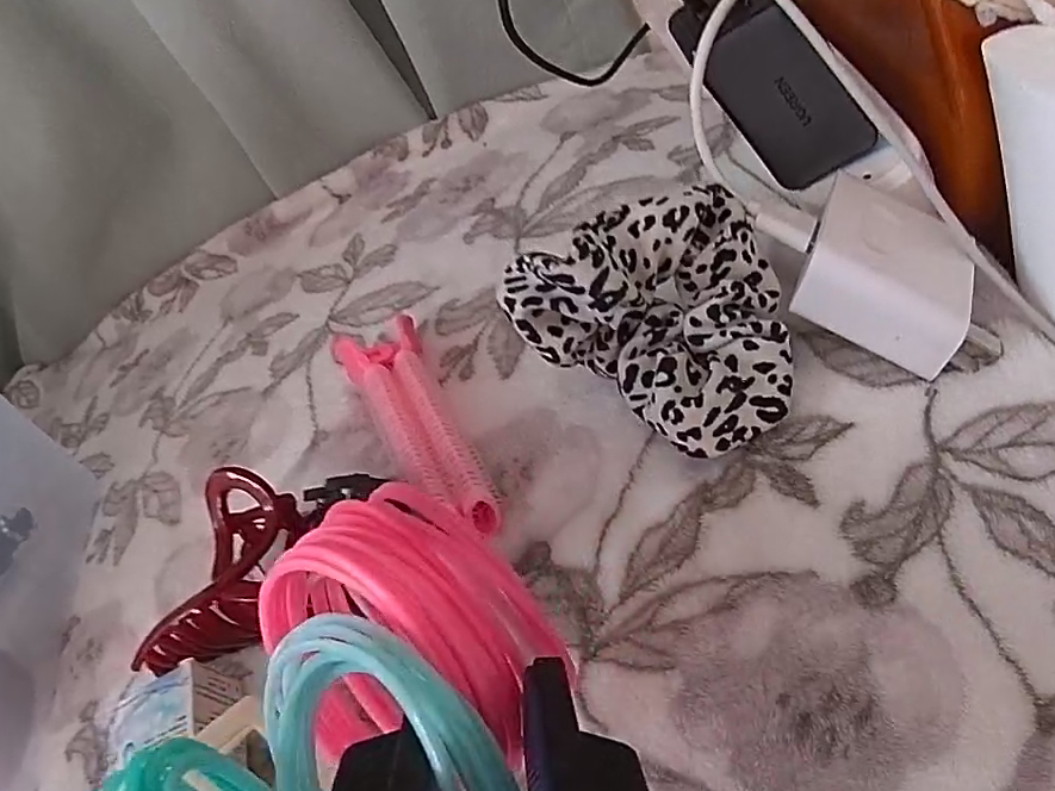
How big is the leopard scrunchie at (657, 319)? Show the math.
Actual size ≈ 7.6 cm
Edge pixels: (605, 210), (705, 457)
Size in the image = √((705 − 605)² + (457 − 210)²) = 266 px
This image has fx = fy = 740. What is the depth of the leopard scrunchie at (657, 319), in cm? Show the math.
Depth = focal length × actual size / size in the image = 740 × 7.6 / 266 = 21.1 cm
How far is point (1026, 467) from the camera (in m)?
0.16
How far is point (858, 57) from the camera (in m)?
0.24
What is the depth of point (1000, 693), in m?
0.14
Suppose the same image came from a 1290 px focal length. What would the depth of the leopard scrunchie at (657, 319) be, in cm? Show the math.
Depth = focal length × actual size / size in the image = 1290 × 7.6 / 266 = 36.9 cm
